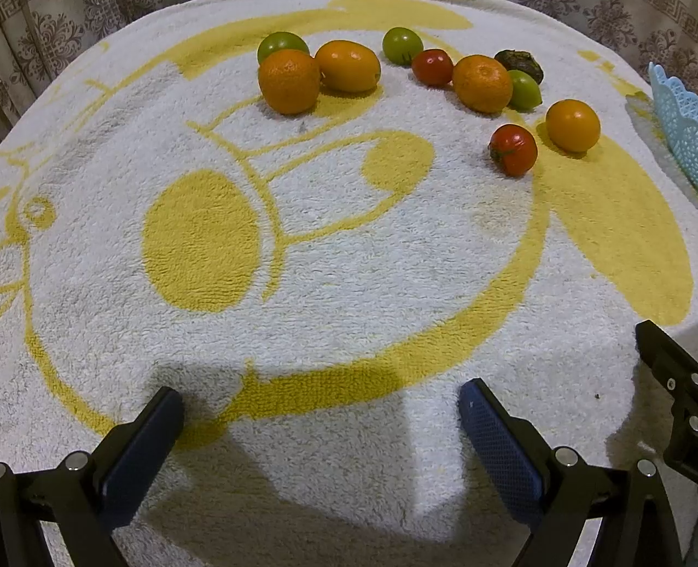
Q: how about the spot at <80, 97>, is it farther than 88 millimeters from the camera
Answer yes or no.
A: yes
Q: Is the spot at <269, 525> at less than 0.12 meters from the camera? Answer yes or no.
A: yes
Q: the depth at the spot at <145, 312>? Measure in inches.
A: Maybe 4.5 inches.
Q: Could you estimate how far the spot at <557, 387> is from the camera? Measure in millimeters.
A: It's 110 millimeters away.
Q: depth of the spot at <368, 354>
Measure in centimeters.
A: Its depth is about 11.4 centimeters.
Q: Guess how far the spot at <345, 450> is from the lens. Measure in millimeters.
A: It's roughly 100 millimeters from the lens.
